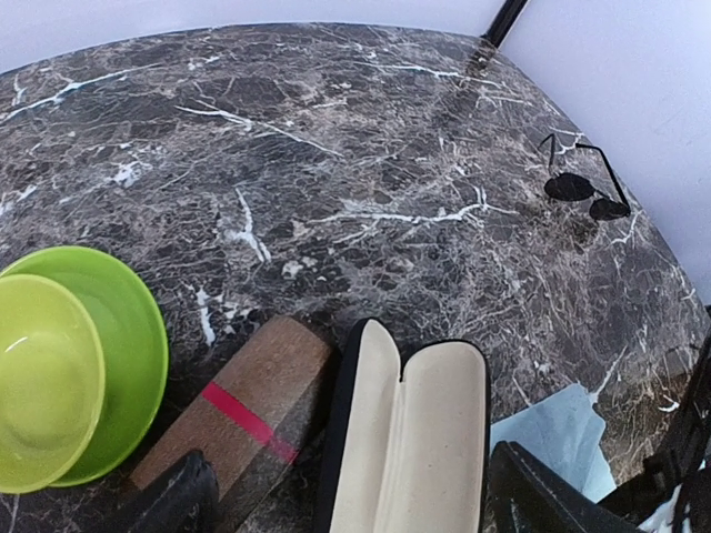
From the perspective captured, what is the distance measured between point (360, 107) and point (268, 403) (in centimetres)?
32.8

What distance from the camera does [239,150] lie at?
1.027 ft

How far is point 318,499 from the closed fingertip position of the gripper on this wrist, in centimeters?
8.8

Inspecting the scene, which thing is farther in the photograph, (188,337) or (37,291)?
(188,337)

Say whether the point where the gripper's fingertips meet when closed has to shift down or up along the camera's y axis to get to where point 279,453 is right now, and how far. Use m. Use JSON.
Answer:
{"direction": "down", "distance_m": 0.041}

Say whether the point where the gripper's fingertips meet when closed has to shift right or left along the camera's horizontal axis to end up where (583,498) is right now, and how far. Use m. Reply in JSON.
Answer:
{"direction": "right", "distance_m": 0.046}

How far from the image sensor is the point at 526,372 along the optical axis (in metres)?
0.28

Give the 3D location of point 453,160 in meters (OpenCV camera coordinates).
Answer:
(0.117, -0.117, 0.392)

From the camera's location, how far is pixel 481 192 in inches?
14.91

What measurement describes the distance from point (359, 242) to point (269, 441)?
170mm

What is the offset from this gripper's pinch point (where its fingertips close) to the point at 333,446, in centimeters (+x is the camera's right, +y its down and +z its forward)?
(-0.8, 3.4, 8.0)

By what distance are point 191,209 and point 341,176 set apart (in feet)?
0.44

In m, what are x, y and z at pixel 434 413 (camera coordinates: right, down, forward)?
(0.055, 0.091, 0.222)

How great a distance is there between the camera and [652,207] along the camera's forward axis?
0.55m

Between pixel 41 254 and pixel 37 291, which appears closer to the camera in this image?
pixel 37 291

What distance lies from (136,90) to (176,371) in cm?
28.9

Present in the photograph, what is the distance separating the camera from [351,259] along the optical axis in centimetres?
28.9

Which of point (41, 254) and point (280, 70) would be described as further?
point (280, 70)

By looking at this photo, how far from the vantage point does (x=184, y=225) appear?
0.860ft

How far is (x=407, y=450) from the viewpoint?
21.8 centimetres

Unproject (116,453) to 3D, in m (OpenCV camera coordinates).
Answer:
(-0.123, 0.099, 0.162)

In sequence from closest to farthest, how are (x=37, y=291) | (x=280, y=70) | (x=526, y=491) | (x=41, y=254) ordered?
1. (x=526, y=491)
2. (x=37, y=291)
3. (x=41, y=254)
4. (x=280, y=70)

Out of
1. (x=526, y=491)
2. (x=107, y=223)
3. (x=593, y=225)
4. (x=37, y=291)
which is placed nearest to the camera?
(x=526, y=491)

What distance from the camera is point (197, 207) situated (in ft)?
0.90

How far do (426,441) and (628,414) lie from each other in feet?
0.81

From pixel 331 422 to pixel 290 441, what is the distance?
0.03 meters

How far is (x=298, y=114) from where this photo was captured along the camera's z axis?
359 millimetres
